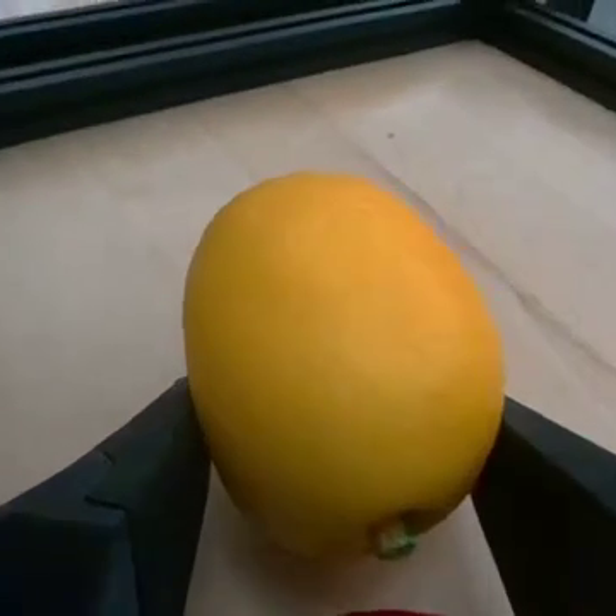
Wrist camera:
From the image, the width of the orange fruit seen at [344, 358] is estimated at 5 centimetres.
